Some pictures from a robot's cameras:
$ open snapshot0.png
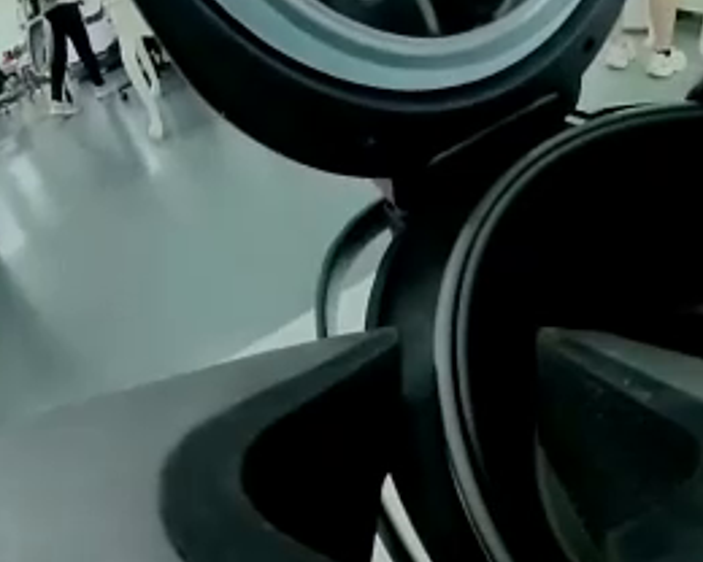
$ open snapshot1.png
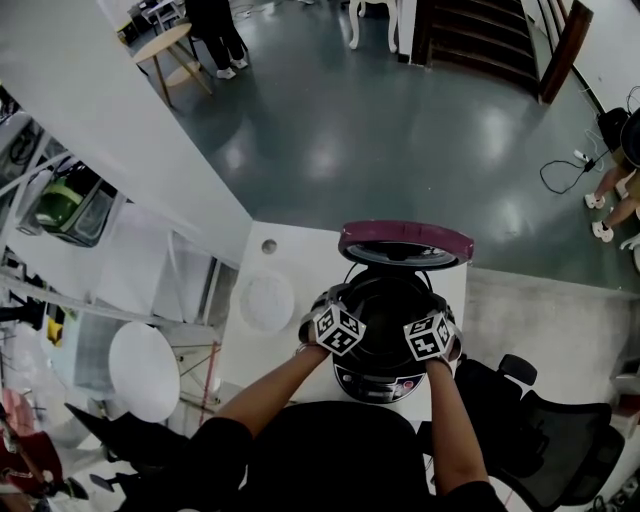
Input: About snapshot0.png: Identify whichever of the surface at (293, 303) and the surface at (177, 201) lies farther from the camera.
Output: The surface at (177, 201).
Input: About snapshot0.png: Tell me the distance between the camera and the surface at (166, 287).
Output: 1.41 m.
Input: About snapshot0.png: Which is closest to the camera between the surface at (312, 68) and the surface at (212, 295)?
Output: The surface at (312, 68).
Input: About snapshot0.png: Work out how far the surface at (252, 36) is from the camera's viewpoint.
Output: 0.10 m.
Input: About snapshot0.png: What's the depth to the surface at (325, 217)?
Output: 1.44 m.
